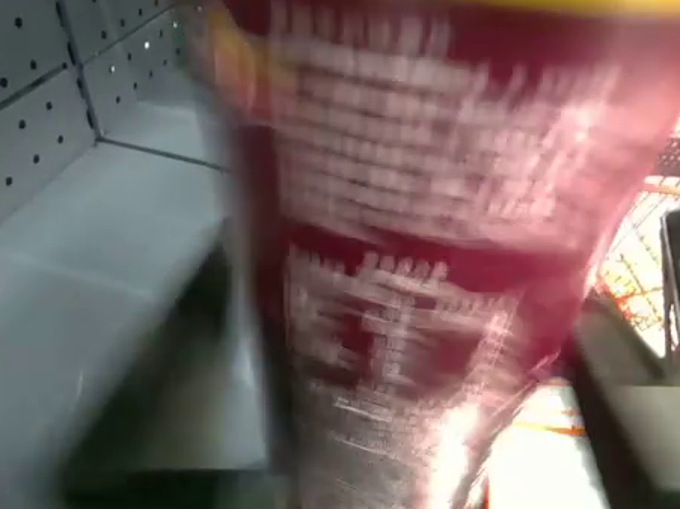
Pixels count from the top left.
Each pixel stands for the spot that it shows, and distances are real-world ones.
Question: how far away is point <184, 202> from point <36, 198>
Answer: 84 mm

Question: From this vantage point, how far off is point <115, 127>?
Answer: 367 mm

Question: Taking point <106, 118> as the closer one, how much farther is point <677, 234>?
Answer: 158 mm

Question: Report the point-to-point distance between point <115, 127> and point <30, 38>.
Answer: 74 mm

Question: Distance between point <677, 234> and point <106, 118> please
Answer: 566 mm

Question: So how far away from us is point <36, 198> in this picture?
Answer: 296 mm

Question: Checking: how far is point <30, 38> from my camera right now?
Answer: 312 mm

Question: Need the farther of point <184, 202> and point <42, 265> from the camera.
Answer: Point <184, 202>

